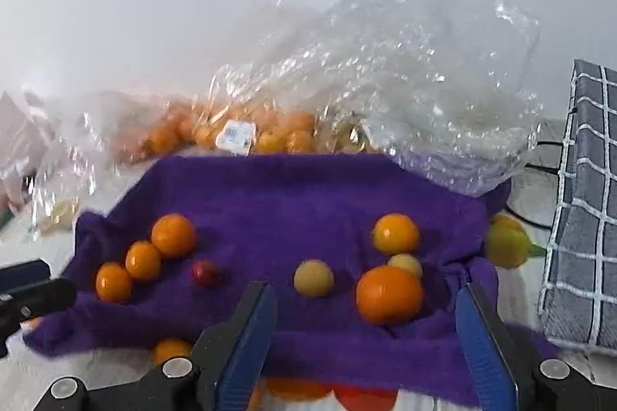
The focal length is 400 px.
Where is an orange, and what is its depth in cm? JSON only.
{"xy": [388, 296], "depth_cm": 23.5}
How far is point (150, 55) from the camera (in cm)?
53.0
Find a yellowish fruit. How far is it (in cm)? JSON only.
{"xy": [312, 278], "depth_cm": 26.8}
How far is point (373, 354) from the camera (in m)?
0.207
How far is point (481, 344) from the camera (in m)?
0.092
